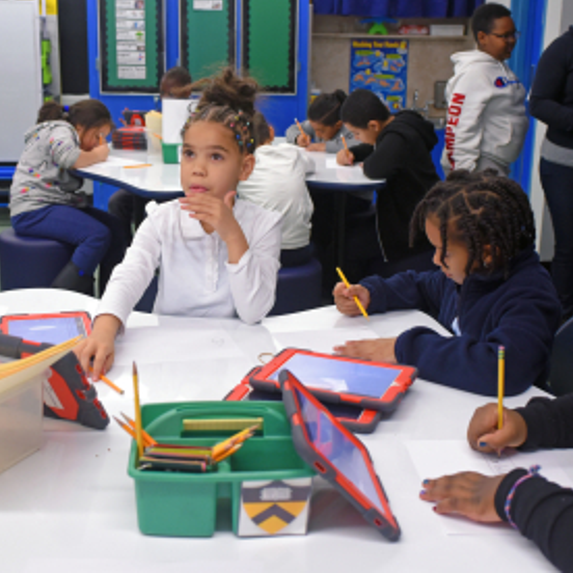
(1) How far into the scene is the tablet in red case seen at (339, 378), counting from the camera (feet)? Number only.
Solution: 6.5
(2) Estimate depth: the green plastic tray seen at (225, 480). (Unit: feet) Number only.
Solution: 5.0
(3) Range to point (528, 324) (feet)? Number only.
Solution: 6.8
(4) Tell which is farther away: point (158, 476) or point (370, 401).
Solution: point (370, 401)
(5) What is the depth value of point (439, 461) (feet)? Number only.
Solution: 5.8
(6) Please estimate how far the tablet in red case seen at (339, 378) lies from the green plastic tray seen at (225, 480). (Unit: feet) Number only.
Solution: 1.6
